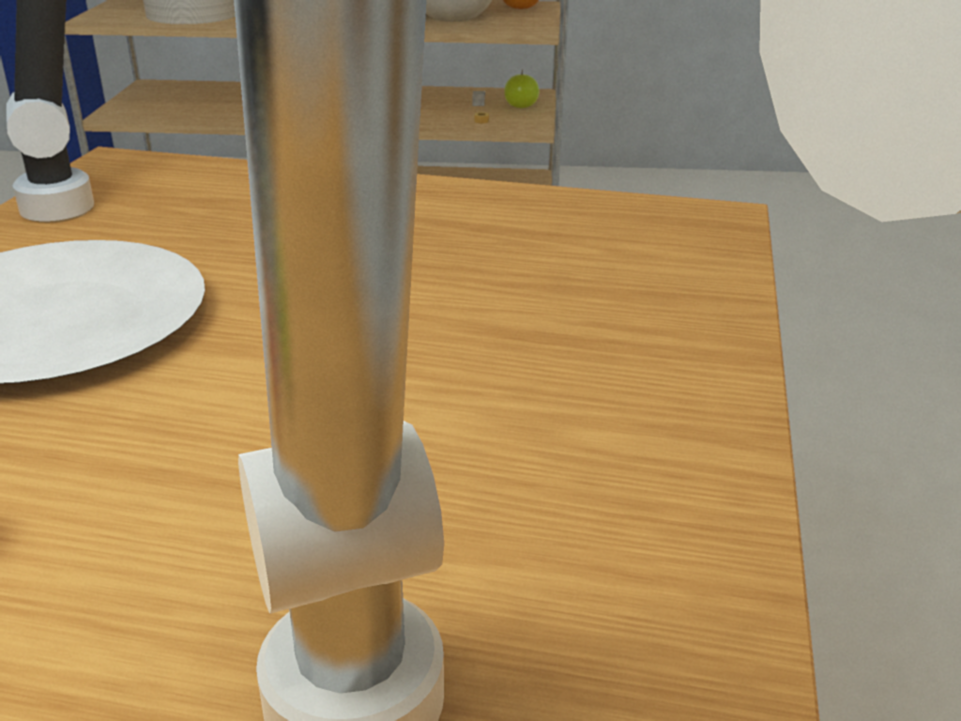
Find which of the spot at pixel x=758, y=0 and the spot at pixel x=599, y=507 lies farther from the camera. -> spot at pixel x=758, y=0
Can you tell how much farther the camera is from the spot at pixel x=775, y=411 than from the spot at pixel x=257, y=148, in metres? Roughly is fine. -> 0.41
Is the spot at pixel x=357, y=609 less than 0.2 metres away from where the picture was taken? -> no
Estimate the camera's range to the spot at pixel x=357, y=520. Report lengths in metres. Roughly is fine. -> 0.37
If I'm looking through this camera, how far away is the spot at pixel x=370, y=691, in metres? Roughly is fine. -> 0.42
